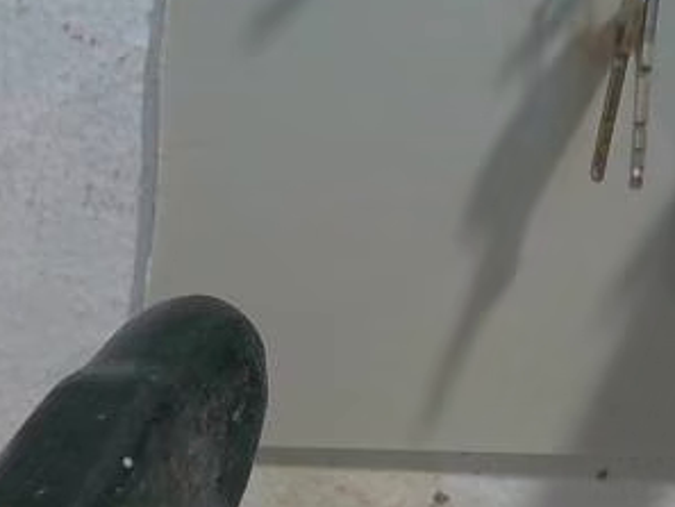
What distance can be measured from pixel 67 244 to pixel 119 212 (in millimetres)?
15

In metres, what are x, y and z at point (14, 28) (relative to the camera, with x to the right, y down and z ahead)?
(-0.072, -0.051, 0.226)

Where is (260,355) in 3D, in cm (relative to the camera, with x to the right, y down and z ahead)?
(-0.8, 1.1, 10.5)

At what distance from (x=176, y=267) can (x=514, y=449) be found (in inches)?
4.39

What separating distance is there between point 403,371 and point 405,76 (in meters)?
0.082

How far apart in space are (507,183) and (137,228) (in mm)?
95

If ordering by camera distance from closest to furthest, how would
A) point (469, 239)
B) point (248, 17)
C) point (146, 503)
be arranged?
1. point (146, 503)
2. point (248, 17)
3. point (469, 239)

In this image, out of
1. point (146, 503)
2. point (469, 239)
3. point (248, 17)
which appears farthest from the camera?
point (469, 239)

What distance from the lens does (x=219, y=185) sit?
24.0cm

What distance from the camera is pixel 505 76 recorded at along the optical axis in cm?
23.6

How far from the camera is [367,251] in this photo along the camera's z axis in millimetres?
248

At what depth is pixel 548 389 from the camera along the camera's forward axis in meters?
0.268

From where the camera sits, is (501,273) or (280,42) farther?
(501,273)

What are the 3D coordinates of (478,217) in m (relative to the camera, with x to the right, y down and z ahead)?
(0.038, -0.010, 0.248)

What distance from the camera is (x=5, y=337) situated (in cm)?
24.9

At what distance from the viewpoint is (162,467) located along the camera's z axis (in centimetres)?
7.4

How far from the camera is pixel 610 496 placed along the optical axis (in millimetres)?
285

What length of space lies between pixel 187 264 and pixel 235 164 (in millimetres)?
29

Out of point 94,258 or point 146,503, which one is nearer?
point 146,503

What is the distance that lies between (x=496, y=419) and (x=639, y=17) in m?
0.120

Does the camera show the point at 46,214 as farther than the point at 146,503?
Yes

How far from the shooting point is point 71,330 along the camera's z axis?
25.0 cm

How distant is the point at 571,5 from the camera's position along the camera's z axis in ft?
0.761
